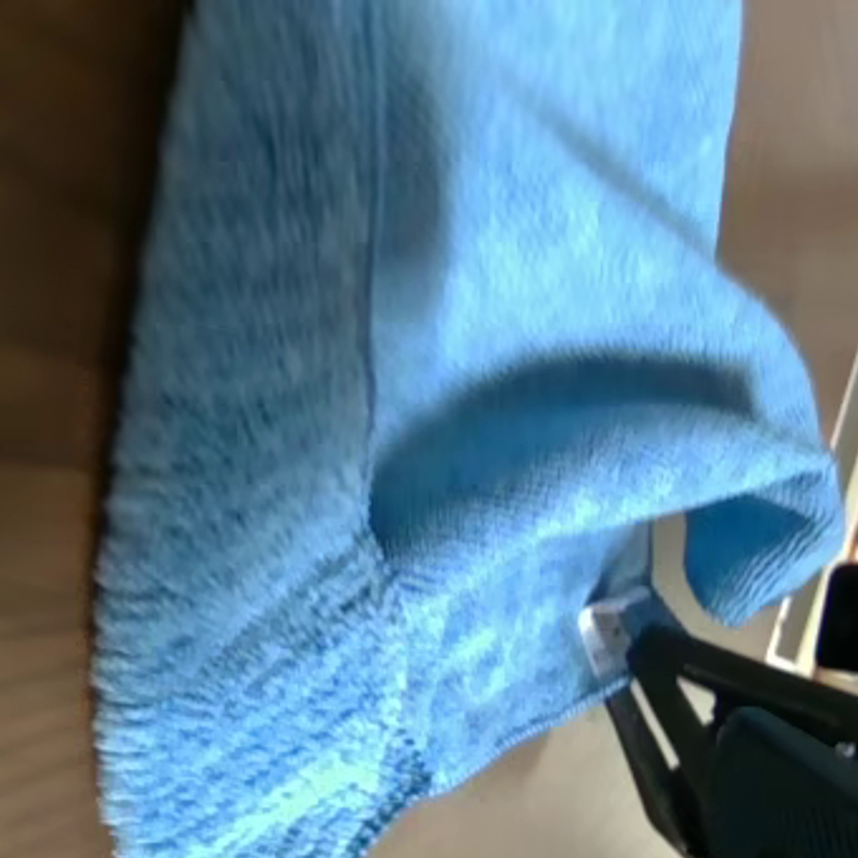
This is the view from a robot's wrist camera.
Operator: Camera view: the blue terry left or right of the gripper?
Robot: right
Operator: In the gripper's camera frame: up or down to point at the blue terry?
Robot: up
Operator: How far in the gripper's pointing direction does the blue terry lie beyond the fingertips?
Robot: 0.075 metres
